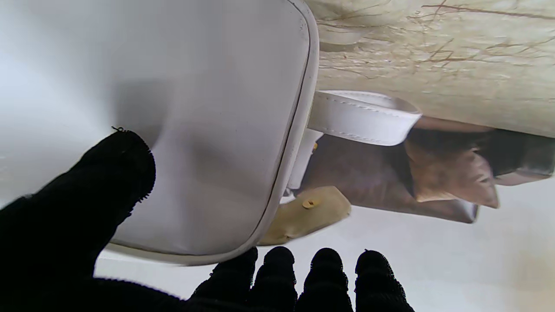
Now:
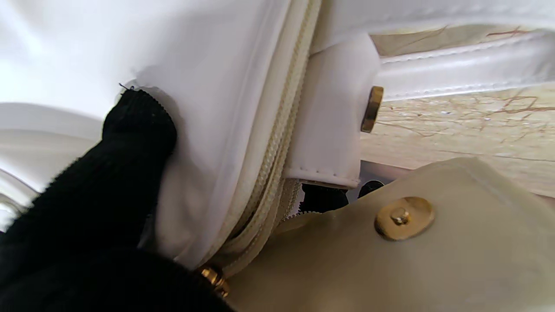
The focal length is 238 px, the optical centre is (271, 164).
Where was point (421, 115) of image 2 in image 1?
[368, 62]
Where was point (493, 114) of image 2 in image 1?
[422, 62]
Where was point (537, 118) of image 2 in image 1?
[452, 66]
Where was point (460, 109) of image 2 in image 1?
[398, 59]
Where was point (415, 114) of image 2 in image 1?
[363, 61]
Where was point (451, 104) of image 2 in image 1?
[392, 55]
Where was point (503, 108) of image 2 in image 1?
[429, 58]
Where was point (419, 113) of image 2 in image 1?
[366, 61]
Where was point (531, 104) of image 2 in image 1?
[449, 56]
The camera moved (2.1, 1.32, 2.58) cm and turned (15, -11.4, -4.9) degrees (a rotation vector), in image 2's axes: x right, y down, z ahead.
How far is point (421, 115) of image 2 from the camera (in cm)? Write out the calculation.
In image 1: (368, 62)
Lens distortion: small
Corrected for the turn = (368, 62) rotated by (-15, 11.4, 4.9) degrees = (426, 134)
Parallax in y = 134 − 115 = 19 px
Pixels from centre = 134 − 164 = -30 px
Depth = (focal length × move down − pixels from centre × move ahead) ÷ parallax = (238 × 1.32 − (-30) × 2.58) ÷ 19 = (314.16 − (-77.4)) ÷ 19 = 391.56 ÷ 19 = 20.6 cm
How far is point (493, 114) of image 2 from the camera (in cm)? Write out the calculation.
In image 1: (422, 62)
Lens distortion: small
Corrected for the turn = (422, 62) rotated by (-15, 11.4, 4.9) degrees = (491, 136)
Parallax in y = 136 − 114 = 22 px
Pixels from centre = 136 − 164 = -28 px
Depth = (focal length × move down − pixels from centre × move ahead) ÷ parallax = (238 × 1.32 − (-28) × 2.58) ÷ 22 = (314.16 − (-72.24)) ÷ 22 = 386.4 ÷ 22 = 17.6 cm
